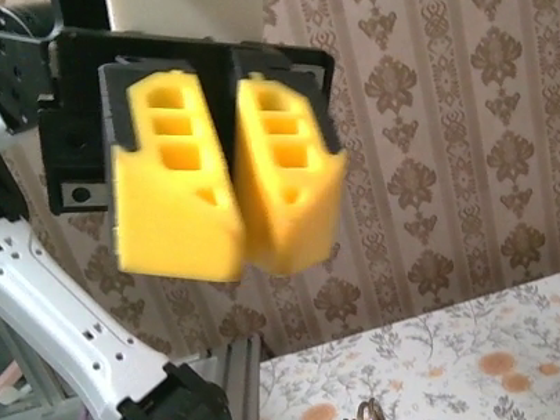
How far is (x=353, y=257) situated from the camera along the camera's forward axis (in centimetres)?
75.6

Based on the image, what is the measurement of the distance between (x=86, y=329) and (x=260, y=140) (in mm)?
340

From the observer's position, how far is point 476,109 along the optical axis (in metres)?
0.700

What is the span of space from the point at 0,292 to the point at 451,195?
0.546m

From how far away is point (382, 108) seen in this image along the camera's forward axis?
0.698m

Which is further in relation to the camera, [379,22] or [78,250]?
[78,250]

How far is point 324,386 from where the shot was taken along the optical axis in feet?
2.034

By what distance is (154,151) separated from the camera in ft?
0.452

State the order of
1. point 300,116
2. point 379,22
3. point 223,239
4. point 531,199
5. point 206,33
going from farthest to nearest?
point 531,199
point 379,22
point 206,33
point 300,116
point 223,239

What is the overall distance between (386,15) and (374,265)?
1.084 feet

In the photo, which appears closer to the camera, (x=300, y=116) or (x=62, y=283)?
(x=300, y=116)

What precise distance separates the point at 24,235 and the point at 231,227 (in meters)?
0.388

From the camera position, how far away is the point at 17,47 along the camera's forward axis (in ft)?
0.909

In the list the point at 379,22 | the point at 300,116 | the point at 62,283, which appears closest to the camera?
the point at 300,116

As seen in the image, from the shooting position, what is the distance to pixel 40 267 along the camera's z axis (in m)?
0.452

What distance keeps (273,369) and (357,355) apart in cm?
11.2

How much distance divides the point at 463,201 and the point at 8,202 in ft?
1.794

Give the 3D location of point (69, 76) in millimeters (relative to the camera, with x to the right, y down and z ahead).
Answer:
(-63, -40, 175)

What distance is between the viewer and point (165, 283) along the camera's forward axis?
760mm

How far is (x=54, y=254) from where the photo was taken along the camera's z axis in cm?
74.2

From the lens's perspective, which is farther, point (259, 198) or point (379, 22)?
point (379, 22)

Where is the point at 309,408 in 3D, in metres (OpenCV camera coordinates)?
(0.032, 0.222, 0.589)

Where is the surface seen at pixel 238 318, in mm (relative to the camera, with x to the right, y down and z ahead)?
(-58, 156, 777)
